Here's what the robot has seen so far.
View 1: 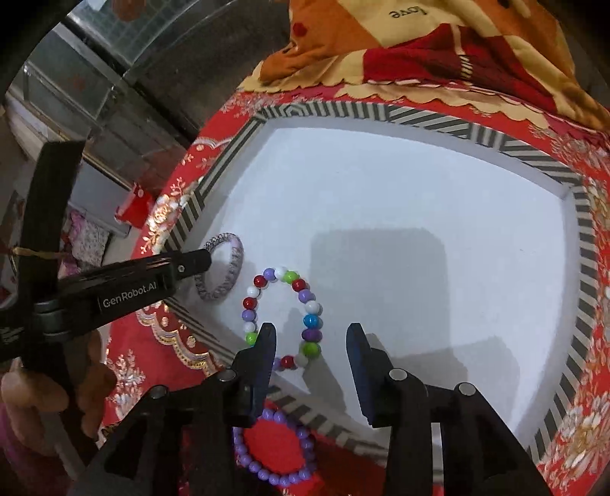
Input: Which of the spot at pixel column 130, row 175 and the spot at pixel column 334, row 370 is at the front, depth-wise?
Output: spot at pixel column 334, row 370
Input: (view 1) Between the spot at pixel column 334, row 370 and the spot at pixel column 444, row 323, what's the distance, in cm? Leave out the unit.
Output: 7.5
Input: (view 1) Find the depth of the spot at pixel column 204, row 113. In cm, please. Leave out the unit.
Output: 76.0
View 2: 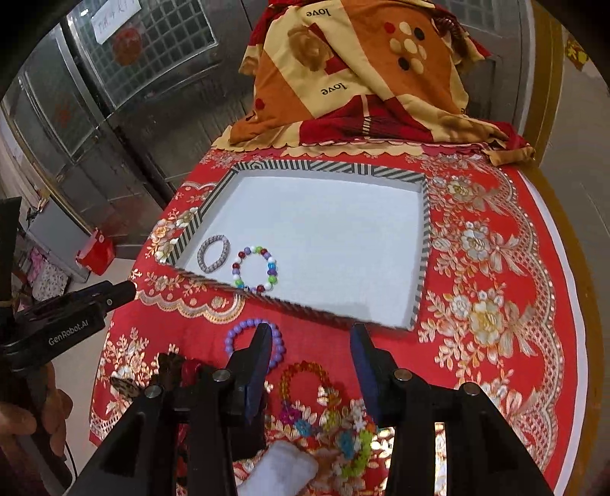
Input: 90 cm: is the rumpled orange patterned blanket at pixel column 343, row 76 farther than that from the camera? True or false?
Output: false
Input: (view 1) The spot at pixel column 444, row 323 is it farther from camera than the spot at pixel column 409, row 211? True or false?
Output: false
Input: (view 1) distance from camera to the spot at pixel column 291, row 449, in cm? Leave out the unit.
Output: 13.0
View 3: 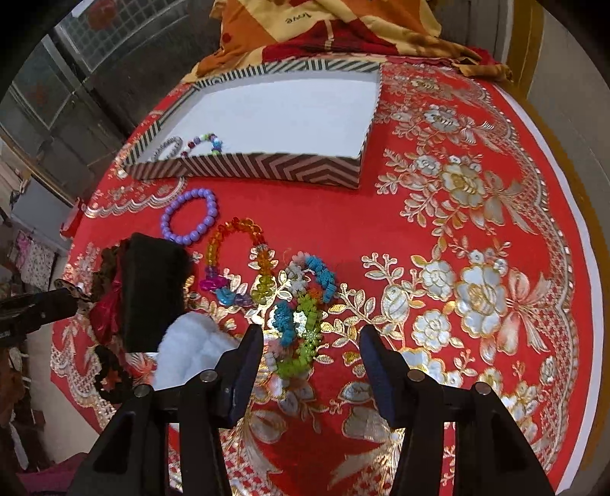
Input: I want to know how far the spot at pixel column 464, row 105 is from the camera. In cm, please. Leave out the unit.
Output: 21.3
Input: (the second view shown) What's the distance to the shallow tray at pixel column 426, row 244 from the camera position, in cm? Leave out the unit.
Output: 23.5
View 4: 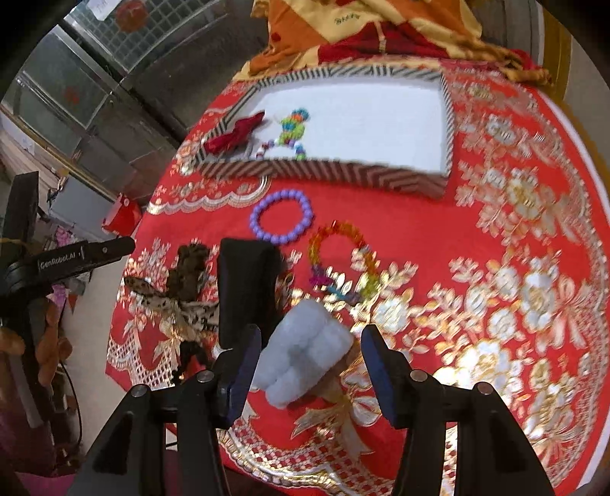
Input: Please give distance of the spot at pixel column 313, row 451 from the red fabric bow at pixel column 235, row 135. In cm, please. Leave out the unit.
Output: 38.4
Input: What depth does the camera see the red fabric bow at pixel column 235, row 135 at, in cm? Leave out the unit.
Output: 28.6
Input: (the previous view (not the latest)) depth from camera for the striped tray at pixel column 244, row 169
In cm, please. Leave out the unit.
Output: 19.6
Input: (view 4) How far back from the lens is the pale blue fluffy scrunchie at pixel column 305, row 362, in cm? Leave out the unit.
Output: 14.6
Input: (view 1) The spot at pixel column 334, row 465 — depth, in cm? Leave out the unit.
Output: 11.7
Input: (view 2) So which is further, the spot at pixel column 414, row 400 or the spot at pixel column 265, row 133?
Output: spot at pixel column 265, row 133
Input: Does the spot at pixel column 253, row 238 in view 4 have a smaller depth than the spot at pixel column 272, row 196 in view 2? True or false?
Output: true
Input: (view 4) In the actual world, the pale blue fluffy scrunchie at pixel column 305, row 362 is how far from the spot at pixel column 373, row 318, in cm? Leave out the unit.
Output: 6.6
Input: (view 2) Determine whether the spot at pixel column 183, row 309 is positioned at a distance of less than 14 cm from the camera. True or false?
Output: false
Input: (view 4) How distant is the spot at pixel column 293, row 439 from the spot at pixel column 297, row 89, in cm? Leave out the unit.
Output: 49.8
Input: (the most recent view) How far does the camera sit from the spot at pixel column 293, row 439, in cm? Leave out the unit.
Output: 16.2
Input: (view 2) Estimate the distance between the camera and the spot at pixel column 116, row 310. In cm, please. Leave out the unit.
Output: 31.0
